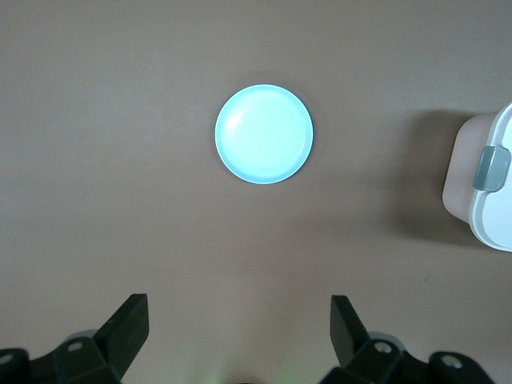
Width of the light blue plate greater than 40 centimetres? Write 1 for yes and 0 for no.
0
